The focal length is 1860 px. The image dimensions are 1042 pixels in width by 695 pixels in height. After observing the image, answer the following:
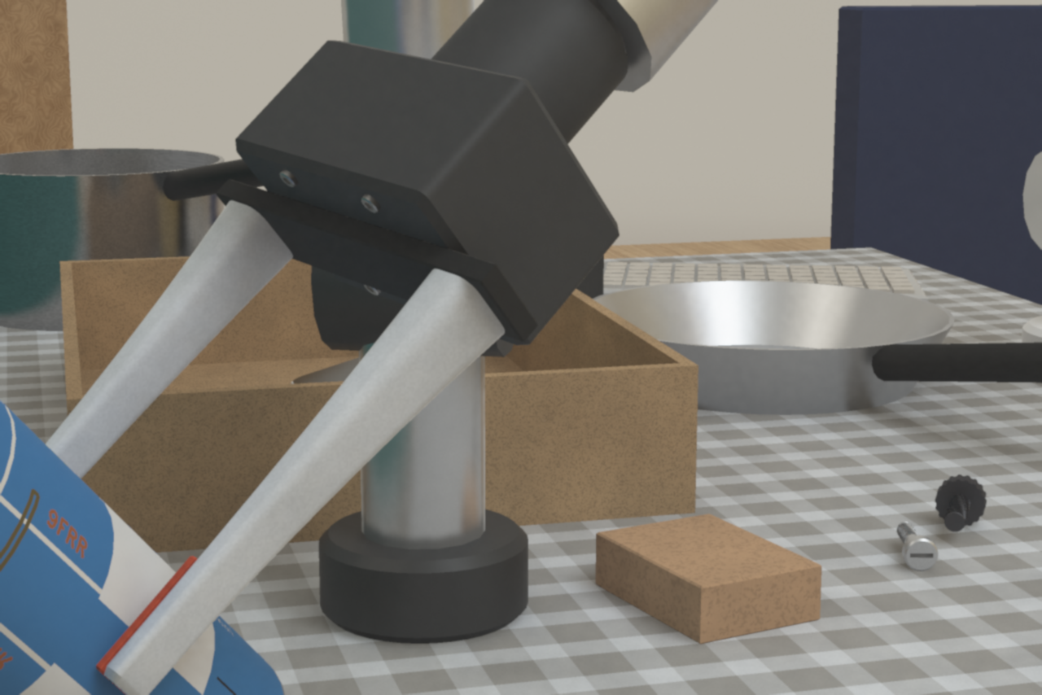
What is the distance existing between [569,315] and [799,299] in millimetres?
262

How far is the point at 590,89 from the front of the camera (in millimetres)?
467

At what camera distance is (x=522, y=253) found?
1.438 feet

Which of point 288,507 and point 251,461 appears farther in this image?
point 251,461

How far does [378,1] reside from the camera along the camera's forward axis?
69.7 cm

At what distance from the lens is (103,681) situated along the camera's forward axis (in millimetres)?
398

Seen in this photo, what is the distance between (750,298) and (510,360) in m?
0.185

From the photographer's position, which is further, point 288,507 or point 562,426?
point 562,426

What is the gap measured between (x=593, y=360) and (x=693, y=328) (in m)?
0.254

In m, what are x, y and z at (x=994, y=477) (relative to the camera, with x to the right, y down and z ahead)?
(0.251, 0.069, 0.989)

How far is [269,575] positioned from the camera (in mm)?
831

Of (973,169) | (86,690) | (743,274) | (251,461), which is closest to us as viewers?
(86,690)

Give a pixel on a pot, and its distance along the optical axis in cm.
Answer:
(98,216), 135.5 cm

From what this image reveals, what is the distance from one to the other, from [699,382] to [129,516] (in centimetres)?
39.5

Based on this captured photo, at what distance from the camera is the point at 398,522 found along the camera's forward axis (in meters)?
0.756

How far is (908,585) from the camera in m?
0.819

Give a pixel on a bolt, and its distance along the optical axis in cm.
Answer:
(917,548), 83.5 cm

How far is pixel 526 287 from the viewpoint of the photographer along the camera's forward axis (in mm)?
442

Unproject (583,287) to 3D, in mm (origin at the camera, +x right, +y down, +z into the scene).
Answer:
(45, -43, 1340)
